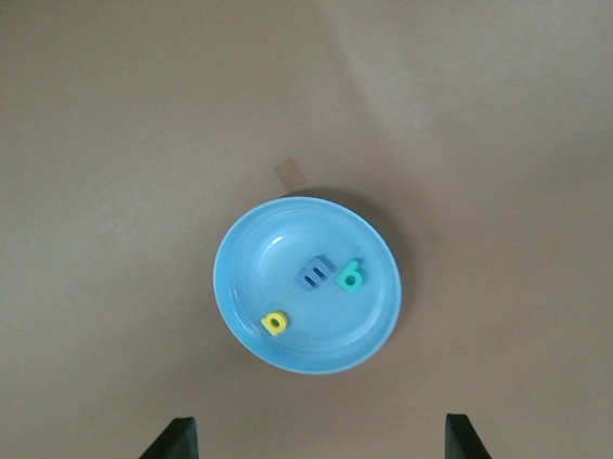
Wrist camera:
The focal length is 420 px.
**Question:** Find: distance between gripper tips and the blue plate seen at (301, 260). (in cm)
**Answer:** approximately 29.2 cm

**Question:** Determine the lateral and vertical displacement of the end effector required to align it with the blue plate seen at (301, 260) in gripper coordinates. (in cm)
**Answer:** 4.1 cm left, 4.2 cm up

